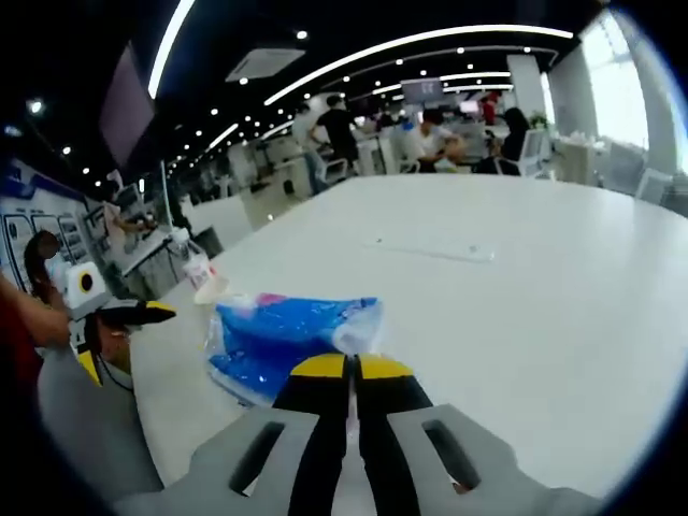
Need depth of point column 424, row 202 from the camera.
About 24.8in.
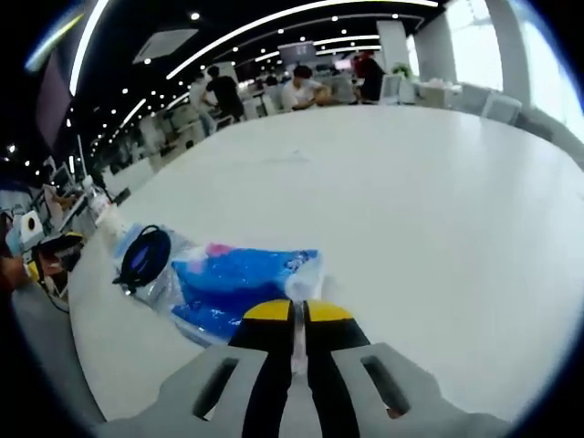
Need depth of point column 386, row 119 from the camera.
About 20.0in.
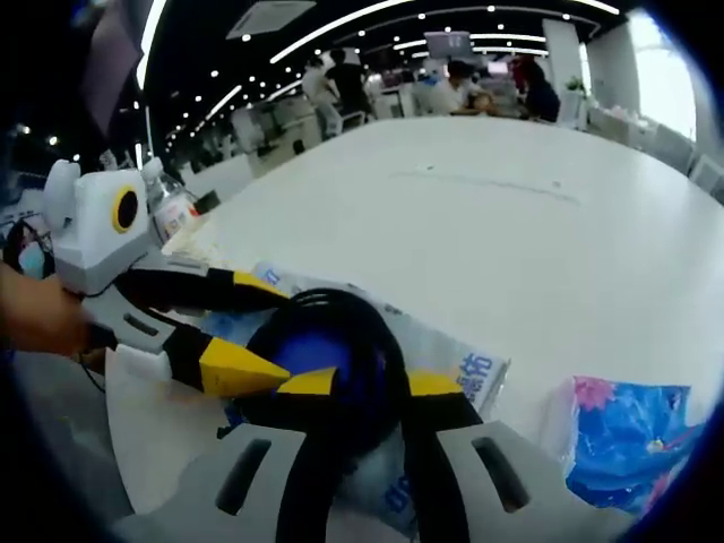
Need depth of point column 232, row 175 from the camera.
About 66.1in.
